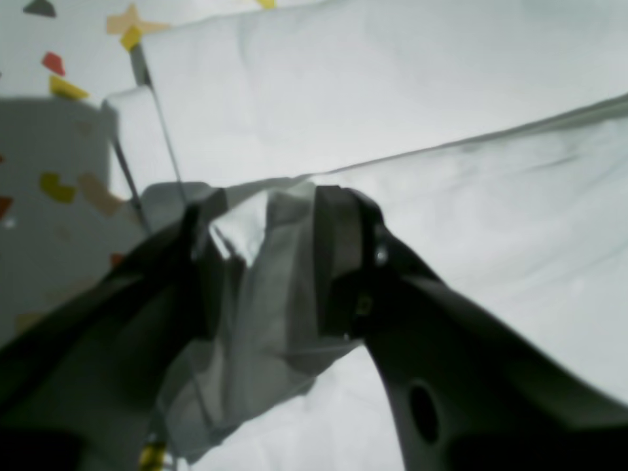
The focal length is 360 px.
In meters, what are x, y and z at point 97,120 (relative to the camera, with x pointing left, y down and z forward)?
(0.077, -0.041, 0.120)

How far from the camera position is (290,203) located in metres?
0.131

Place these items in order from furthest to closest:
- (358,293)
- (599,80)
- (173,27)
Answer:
(599,80) > (173,27) > (358,293)

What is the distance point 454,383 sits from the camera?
64 millimetres

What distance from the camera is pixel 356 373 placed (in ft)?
0.484

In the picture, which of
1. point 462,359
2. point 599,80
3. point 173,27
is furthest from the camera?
point 599,80

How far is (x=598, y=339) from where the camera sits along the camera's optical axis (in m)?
0.180

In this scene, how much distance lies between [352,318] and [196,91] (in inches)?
3.91

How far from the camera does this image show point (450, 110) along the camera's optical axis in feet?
0.515

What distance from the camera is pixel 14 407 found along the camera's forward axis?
0.138 ft

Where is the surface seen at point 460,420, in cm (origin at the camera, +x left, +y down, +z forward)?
(-2.5, 3.2, 6.3)

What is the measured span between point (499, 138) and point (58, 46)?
0.178 metres

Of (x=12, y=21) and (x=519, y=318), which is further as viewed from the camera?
(x=519, y=318)

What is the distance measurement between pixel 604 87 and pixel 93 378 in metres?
0.231

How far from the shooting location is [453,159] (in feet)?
0.511

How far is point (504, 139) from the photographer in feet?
0.535

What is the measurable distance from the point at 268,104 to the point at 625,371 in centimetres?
21.2

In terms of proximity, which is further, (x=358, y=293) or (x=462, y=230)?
(x=462, y=230)

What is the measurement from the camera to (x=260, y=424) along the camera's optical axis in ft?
0.455

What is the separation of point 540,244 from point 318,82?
12.2 centimetres

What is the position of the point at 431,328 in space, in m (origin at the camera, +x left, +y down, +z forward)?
(-0.022, 0.018, 0.070)

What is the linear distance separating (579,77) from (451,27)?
68 millimetres

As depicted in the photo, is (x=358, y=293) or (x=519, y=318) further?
(x=519, y=318)
